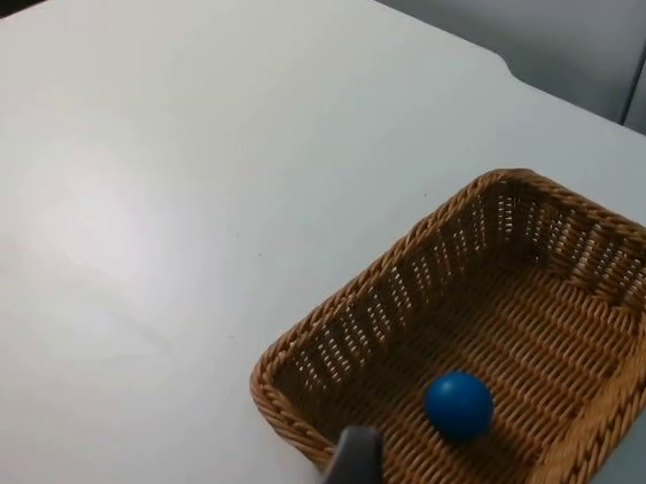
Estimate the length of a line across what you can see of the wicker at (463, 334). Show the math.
Actual span ≈ 19.3 cm
Endpoints: (370, 265), (613, 447)
Span in pixels = √((613 - 370)² + (447 - 265)²) = 304 px
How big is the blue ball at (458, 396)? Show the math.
Actual span ≈ 4.3 cm
Endpoints: (458, 372), (458, 439)
Span in pixels = 439 - 372 = 67 px
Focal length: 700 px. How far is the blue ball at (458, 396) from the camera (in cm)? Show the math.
Distance = focal length × actual span / span in pixels = 700 × 4.3 / 67 = 44.9 cm
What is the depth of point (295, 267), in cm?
55.1
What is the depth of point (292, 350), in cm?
43.9
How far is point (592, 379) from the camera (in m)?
0.493
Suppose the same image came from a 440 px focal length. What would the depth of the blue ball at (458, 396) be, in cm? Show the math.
Distance = focal length × actual span / span in pixels = 440 × 4.3 / 67 = 28.2 cm
